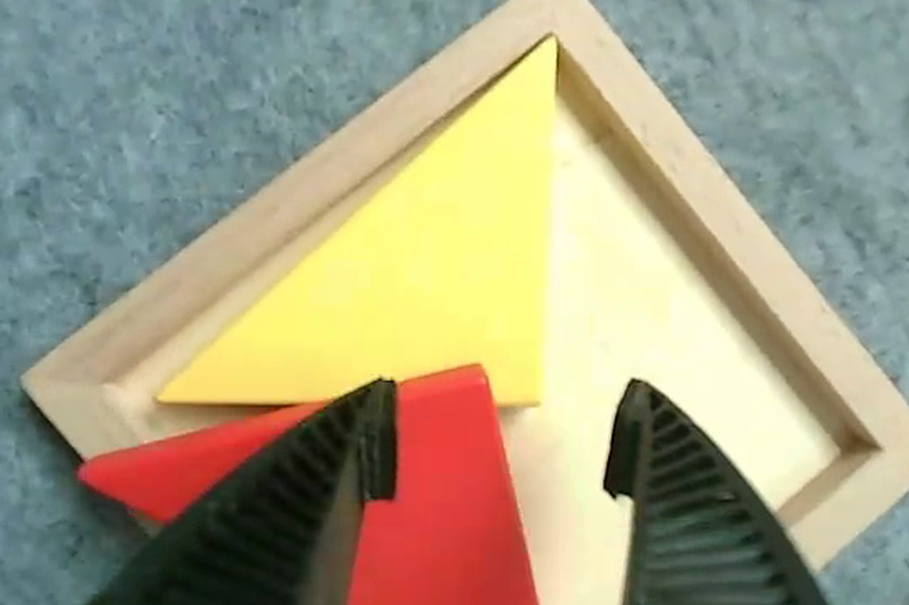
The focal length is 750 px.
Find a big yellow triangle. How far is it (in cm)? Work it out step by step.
Pixel: (432, 276)
Opposite edges: (352, 215), (526, 405)
Apparent span = sqrt((526 - 352)^2 + (405 - 215)^2) = 258 px
Actual span ≈ 4.7 cm
Depth = focal length * actual span / apparent span = 750 * 4.7 / 258 = 13.7 cm
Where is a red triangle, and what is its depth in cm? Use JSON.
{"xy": [446, 542], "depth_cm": 13.2}
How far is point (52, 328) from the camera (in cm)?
13.8
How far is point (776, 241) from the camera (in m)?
0.143
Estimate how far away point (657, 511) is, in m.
0.093
